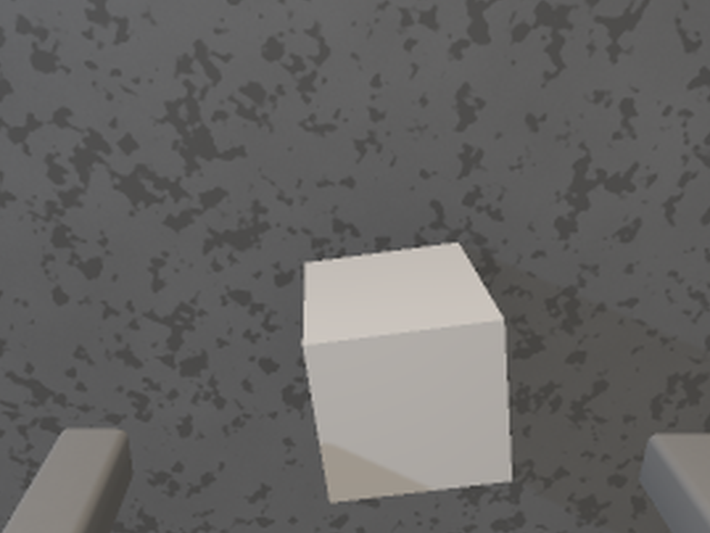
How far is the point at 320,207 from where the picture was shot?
0.144 m

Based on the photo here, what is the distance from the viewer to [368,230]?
14.7 centimetres

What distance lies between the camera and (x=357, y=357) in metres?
0.117

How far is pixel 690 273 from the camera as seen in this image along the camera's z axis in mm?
157

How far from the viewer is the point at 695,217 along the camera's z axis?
0.496ft

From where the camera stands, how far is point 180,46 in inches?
4.96

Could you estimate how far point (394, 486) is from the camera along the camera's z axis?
0.130m

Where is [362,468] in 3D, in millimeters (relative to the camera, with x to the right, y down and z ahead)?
(1, 40, 128)

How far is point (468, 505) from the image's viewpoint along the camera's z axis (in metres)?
0.185
